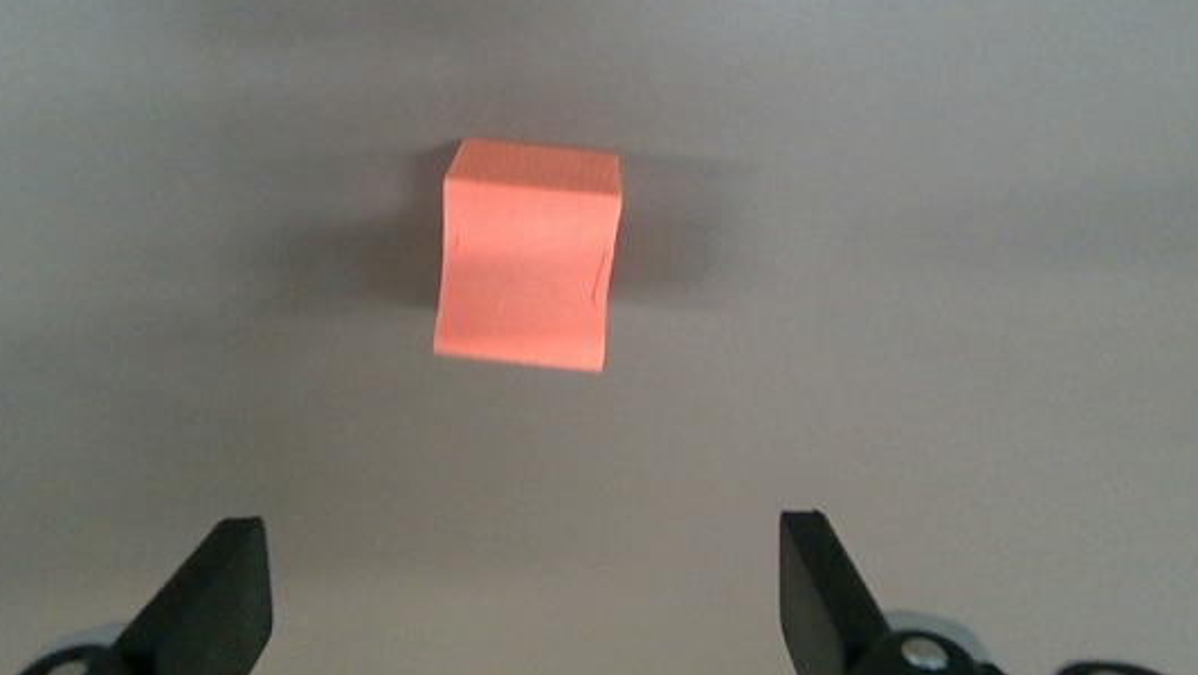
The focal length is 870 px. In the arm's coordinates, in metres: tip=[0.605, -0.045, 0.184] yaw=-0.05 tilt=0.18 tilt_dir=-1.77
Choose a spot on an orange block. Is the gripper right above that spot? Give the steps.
Orange block: pixel (529, 210)
Spot straight below the gripper: (557, 271)
Error right in the image ≈ -0.009 m
Error up in the image ≈ 0.021 m
Image right, in the arm's axes = (cos(yaw), sin(yaw)) = (cos(-0.05), sin(-0.05)) = (0.999, -0.050)
Image up, in the arm's axes = (-sin(yaw), cos(yaw)) = (0.050, 0.999)
Move = error right × image right + error up × image up = -0.009 × (0.999, -0.050) + 0.021 × (0.050, 0.999) = (-0.008, 0.021) m
Target = tip + move = (0.605, -0.045) + (-0.008, 0.021) = (0.597, -0.024) m
Length of the move = √((-0.008)² + 0.021²) = 0.022 m
Lined up (within 0.02 m)? 0.022 ≥ 0.02, so no
